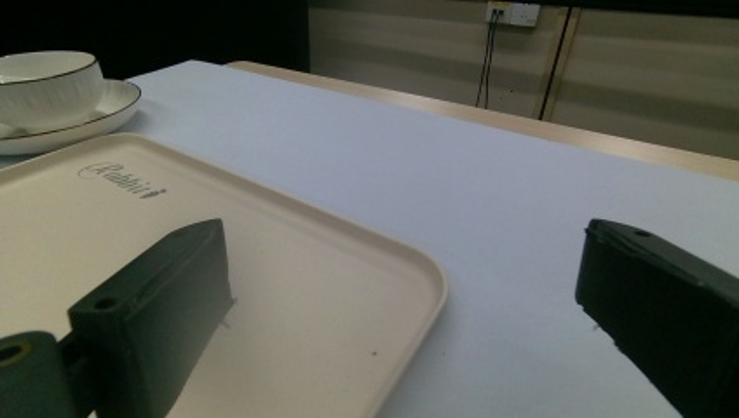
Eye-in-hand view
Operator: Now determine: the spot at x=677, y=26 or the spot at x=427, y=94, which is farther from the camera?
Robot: The spot at x=427, y=94.
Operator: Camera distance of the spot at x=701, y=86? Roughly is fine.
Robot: Approx. 1.11 m.
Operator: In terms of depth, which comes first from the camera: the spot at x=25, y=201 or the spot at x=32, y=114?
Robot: The spot at x=25, y=201.
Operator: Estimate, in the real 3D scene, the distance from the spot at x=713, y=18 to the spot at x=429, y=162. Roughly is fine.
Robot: Approx. 1.21 m.
